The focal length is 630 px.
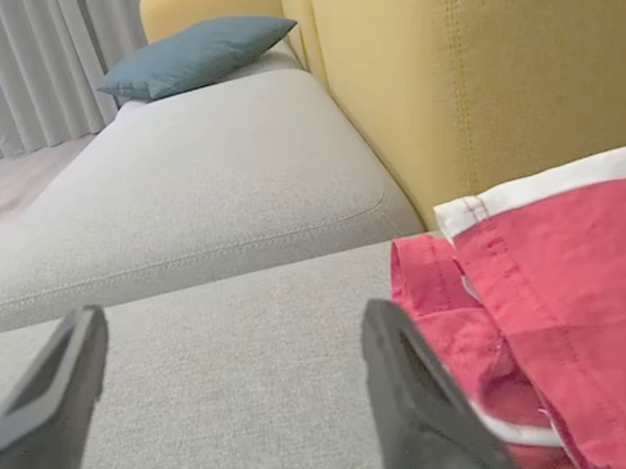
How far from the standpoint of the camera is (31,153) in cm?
378.3

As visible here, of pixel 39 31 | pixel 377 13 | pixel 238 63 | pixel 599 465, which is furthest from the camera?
pixel 39 31

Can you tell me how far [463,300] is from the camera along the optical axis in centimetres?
30.2

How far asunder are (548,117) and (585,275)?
1.216 feet

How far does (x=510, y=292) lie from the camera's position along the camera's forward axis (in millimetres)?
247

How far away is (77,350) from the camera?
89 mm

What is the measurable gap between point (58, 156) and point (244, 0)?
1397mm

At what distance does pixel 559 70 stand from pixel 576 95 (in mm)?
27

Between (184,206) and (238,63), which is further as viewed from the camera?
(238,63)

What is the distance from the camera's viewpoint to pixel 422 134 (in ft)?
2.18

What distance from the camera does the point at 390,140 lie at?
0.81 meters

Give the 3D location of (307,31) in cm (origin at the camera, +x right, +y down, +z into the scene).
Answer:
(-1.9, -54.8, 176.4)

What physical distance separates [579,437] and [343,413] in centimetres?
11.8

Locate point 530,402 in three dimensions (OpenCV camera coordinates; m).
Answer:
(0.078, 0.062, 0.240)

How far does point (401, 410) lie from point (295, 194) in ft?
2.06

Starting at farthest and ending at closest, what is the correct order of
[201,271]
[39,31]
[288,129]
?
[39,31] → [288,129] → [201,271]

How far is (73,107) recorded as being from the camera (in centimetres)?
376.0

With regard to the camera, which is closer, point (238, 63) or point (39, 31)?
point (238, 63)

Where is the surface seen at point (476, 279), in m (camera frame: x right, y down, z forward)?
(0.063, 0.018, 0.258)

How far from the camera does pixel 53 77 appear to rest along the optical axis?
3.69 meters

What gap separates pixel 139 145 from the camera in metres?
1.11

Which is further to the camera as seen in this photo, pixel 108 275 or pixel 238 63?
pixel 238 63

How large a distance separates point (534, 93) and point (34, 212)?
26.57 inches
